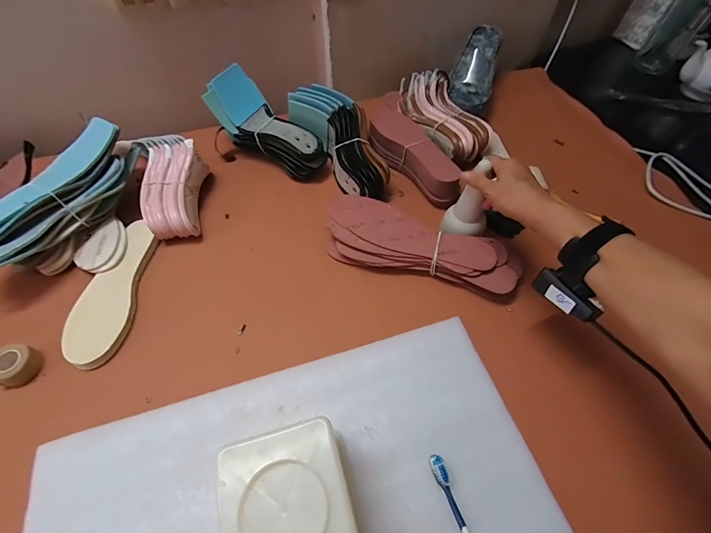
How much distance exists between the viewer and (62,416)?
1.347ft

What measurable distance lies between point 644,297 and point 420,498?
285 mm

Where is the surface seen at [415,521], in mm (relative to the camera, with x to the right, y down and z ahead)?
(60, 256, 349)

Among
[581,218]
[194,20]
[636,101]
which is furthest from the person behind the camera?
[636,101]

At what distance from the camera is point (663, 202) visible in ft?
1.960

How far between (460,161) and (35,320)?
2.313 feet

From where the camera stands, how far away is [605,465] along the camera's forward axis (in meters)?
0.405

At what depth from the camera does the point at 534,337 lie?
1.549ft

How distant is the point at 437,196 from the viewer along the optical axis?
1.957 ft

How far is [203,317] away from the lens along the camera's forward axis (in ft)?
1.591

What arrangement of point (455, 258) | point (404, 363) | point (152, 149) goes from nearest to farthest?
point (404, 363)
point (455, 258)
point (152, 149)

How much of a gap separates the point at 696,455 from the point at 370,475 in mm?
351

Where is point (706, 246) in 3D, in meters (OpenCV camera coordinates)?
(0.555, -0.031, 0.554)

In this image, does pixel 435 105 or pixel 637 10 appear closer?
pixel 435 105

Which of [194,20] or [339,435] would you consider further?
[194,20]

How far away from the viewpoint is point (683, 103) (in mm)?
742

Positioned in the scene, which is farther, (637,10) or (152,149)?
(637,10)

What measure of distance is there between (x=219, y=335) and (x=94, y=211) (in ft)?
0.954

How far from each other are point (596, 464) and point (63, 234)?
0.769 m

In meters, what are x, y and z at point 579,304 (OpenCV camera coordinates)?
(0.239, 0.041, 0.374)

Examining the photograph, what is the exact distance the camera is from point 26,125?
2.204ft

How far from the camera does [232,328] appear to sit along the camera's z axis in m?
0.475

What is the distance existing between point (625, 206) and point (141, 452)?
0.818m
